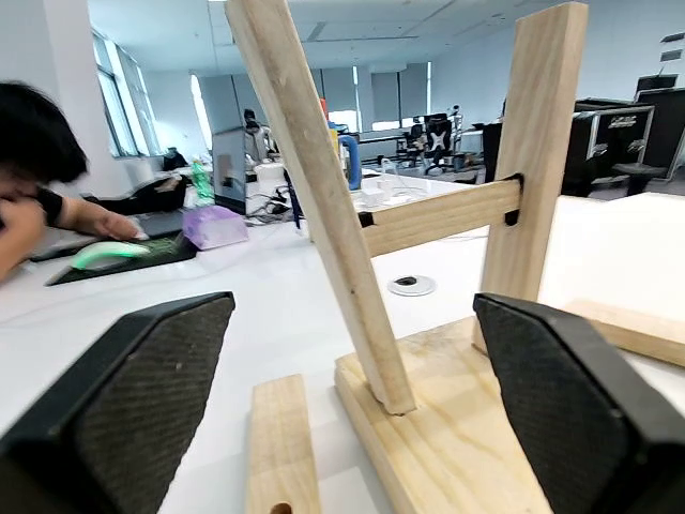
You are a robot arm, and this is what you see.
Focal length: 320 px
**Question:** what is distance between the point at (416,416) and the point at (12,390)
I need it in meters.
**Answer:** Approximately 0.355 m.

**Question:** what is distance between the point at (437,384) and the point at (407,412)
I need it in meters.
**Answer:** Approximately 0.031 m.

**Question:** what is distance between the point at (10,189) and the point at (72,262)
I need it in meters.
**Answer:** Approximately 0.179 m.

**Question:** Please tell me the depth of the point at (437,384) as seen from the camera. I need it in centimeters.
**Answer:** Its depth is about 21.0 cm.

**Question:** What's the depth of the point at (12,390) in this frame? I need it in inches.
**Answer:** I'd estimate 11.2 in.

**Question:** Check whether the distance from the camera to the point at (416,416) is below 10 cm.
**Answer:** no

